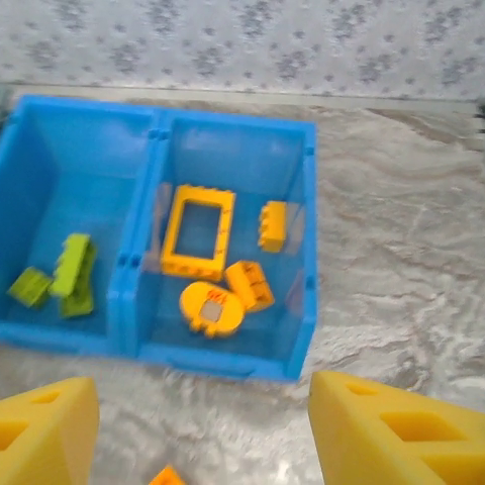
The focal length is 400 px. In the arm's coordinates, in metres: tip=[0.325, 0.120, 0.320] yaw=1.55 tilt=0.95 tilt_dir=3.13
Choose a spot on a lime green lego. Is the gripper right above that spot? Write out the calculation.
Lime green lego: at (29, 288)
Going straight down, the gripper lands at: (204, 444)
Gap right in the image ≈ -0.176 m
Gap up in the image ≈ 0.143 m
Image right, in the arm's axes = (cos(yaw), sin(yaw)) = (cos(1.55), sin(1.55)) = (0.021, 1.000)
Image up, in the arm's axes = (-sin(yaw), cos(yaw)) = (-1.000, 0.021)
Move = gap right × image right + gap up × image up = -0.176 × (0.021, 1.000) + 0.143 × (-1.000, 0.021) = (-0.147, -0.173) m
Goal = tip + move = (0.325, 0.120) + (-0.147, -0.173) = (0.178, -0.053) m
Distance to move = √((-0.147)² + (-0.173)²) = 0.227 m
Lined up (within 0.02 m)? 0.227 ≥ 0.02, so no
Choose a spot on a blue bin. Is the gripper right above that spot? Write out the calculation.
Blue bin: at (66, 171)
Going straight down, the gripper lands at: (204, 444)
Gap right in the image ≈ -0.166 m
Gap up in the image ≈ 0.304 m
Image right, in the arm's axes = (cos(yaw), sin(yaw)) = (cos(1.55), sin(1.55)) = (0.021, 1.000)
Image up, in the arm's axes = (-sin(yaw), cos(yaw)) = (-1.000, 0.021)
Move = gap right × image right + gap up × image up = -0.166 × (0.021, 1.000) + 0.304 × (-1.000, 0.021) = (-0.307, -0.160) m
Goal = tip + move = (0.325, 0.120) + (-0.307, -0.160) = (0.018, -0.040) m
Distance to move = √((-0.307)² + (-0.160)²) = 0.346 m
Lined up (within 0.02 m)? 0.346 ≥ 0.02, so no
